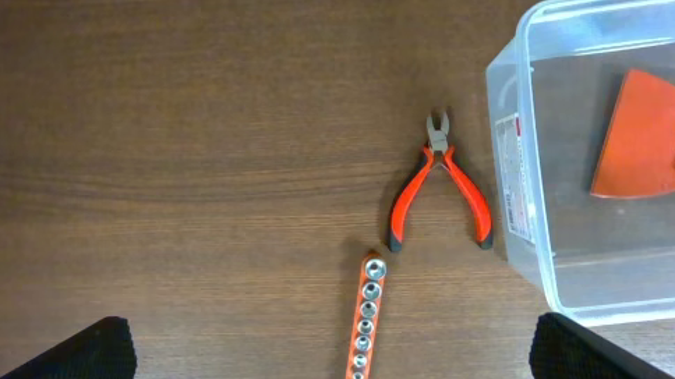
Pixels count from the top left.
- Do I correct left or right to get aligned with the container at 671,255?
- Right
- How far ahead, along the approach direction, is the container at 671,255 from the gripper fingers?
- 218 mm
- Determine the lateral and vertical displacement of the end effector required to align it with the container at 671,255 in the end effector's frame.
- Right 262 mm; down 136 mm
